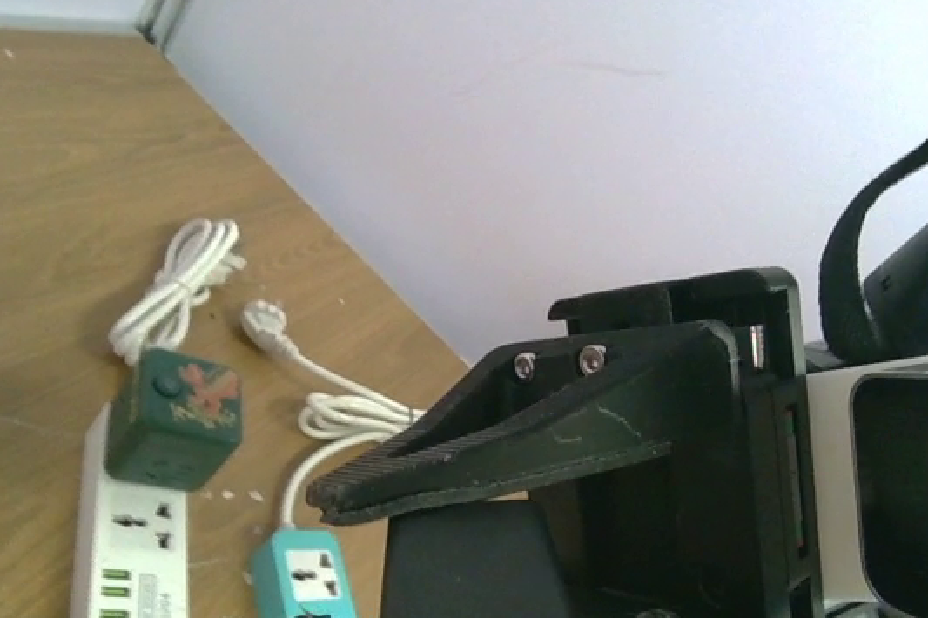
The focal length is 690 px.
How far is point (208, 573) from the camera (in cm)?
41.5
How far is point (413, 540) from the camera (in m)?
0.106
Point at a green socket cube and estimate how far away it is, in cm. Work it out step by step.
Pixel: (176, 418)
Edges: (165, 486), (188, 355)
Span in the image = sqrt((188 - 165)^2 + (486 - 355)^2) = 133 px
True span ≈ 7.4 cm
Depth = focal length * true span / span in the image = 690 * 7.4 / 133 = 38.4 cm
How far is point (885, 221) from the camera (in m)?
0.613
